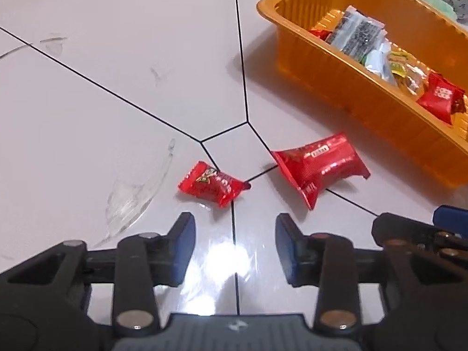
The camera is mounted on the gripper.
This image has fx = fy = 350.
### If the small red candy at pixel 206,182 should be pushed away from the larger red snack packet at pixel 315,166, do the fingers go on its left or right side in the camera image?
right

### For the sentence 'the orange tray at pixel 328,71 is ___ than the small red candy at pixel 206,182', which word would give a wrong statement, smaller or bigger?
smaller

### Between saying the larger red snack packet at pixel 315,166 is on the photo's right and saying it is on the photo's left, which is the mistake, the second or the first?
the second

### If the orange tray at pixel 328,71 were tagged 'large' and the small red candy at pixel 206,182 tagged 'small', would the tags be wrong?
no

